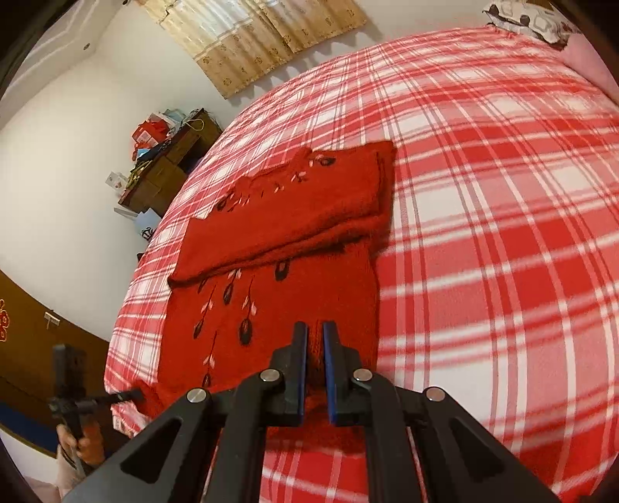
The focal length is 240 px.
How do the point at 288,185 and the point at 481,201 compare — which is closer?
the point at 481,201

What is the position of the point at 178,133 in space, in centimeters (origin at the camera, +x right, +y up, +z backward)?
(-118.2, 118.0, -165.5)

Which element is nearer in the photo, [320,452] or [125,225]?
[320,452]

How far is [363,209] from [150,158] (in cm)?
198.4

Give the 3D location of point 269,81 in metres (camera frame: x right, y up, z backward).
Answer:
(-0.369, 1.641, -1.635)

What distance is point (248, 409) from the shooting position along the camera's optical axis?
0.199ft

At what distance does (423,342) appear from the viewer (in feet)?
0.460

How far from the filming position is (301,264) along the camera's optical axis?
0.238m

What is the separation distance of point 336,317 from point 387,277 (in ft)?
0.167

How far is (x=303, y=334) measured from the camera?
0.109 m

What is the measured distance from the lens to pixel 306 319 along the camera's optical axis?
0.659 ft

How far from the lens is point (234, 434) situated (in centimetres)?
5.0

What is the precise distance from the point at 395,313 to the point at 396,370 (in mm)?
42

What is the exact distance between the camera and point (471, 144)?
19.7 centimetres

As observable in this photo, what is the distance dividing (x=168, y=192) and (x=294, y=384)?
1.980 m

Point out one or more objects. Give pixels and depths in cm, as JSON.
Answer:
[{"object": "sweater", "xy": [294, 232], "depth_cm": 24.5}]

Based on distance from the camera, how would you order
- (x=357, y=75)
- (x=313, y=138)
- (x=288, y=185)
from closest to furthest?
(x=288, y=185) → (x=313, y=138) → (x=357, y=75)

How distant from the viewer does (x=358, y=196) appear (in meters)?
0.218
